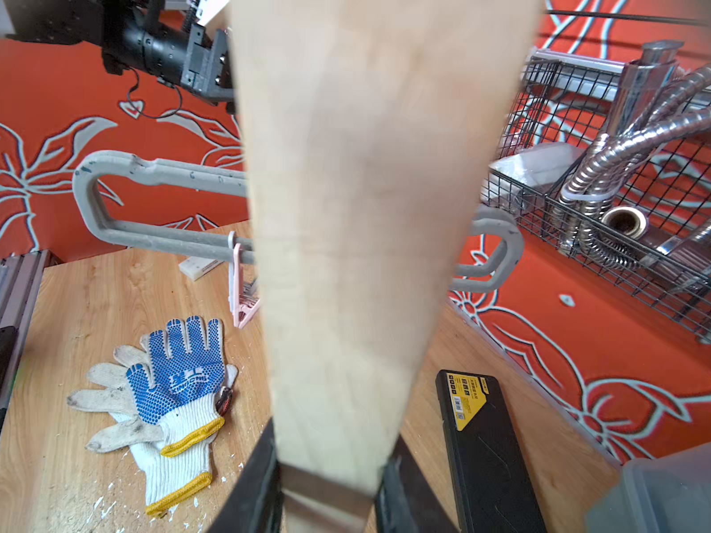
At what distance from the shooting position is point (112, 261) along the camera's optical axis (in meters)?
0.592

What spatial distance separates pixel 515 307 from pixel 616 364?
139 millimetres

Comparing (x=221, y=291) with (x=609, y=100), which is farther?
(x=221, y=291)

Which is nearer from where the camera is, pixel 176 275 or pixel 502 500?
pixel 502 500

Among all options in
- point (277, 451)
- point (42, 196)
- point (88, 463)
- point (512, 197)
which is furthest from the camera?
point (42, 196)

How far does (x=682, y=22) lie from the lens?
1.015ft

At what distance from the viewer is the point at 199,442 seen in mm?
371

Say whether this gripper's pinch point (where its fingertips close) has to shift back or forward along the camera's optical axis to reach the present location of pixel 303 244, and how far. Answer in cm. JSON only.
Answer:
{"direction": "back", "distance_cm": 5.2}

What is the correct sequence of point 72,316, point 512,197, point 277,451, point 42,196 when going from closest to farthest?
point 277,451 < point 512,197 < point 72,316 < point 42,196

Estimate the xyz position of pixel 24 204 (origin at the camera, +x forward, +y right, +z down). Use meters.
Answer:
(0.538, -0.668, -0.115)

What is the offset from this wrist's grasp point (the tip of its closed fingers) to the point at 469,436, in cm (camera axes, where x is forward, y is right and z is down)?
(31.5, 15.6, 15.9)

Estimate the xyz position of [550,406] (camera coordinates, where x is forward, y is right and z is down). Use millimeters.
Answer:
(487, 294, 197)

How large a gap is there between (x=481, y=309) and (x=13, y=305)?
0.866 m

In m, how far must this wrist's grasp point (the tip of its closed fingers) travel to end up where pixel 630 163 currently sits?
0.302

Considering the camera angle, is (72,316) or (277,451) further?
(72,316)

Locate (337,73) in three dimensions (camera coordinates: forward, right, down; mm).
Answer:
(35, -2, -22)

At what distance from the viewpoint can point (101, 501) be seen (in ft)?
1.063

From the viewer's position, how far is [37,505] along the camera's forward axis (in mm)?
311

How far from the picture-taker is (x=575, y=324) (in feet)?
1.517

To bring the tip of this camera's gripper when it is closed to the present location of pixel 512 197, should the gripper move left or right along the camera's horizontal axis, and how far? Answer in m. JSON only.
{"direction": "right", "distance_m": 0.169}

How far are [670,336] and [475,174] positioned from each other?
19.40 inches

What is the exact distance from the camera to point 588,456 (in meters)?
0.437

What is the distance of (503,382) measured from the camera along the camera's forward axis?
0.505m

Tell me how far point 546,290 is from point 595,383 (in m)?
0.133

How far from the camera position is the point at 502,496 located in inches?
14.44

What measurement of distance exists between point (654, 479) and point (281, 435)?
41.3 centimetres

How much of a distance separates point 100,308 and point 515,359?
0.751 metres
